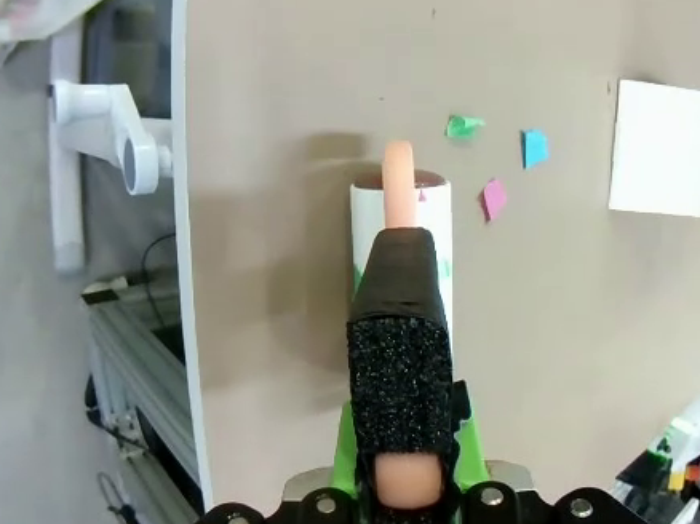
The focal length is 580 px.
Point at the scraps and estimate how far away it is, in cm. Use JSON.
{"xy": [496, 197], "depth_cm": 33.8}
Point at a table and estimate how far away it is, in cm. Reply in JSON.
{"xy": [330, 15], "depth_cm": 24.3}
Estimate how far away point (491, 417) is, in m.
0.39
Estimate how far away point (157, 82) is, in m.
0.94
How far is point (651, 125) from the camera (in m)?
0.41
